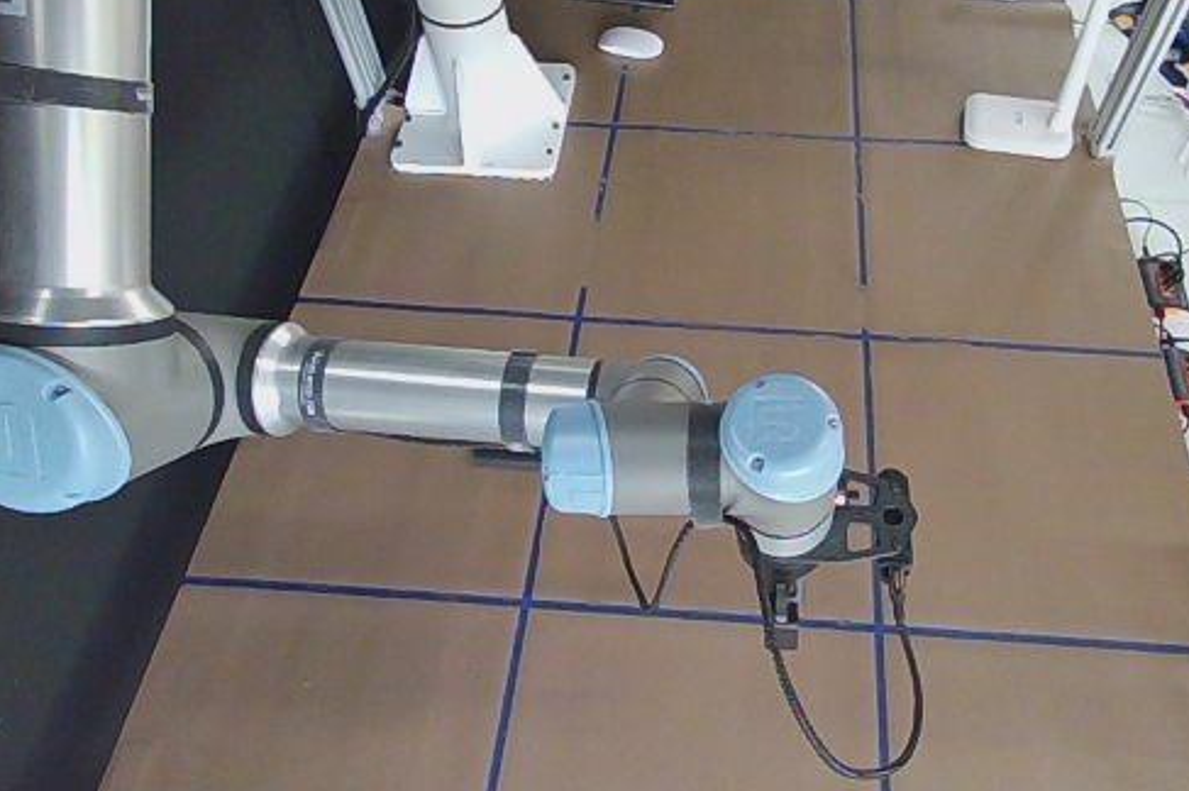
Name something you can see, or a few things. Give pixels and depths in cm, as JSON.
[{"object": "white computer mouse", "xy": [628, 42], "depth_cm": 157.1}, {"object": "white pedestal column", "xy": [479, 101], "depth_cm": 138.1}, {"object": "white desk lamp", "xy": [999, 123], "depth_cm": 145.2}]
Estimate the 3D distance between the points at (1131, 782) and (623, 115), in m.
1.162
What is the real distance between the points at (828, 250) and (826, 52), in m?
0.460
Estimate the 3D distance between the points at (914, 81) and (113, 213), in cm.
128.7
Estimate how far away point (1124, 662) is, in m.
0.985
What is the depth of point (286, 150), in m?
1.417
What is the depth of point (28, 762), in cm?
95.7
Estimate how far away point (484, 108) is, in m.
1.396
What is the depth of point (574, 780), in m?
0.918
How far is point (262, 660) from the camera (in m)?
0.988
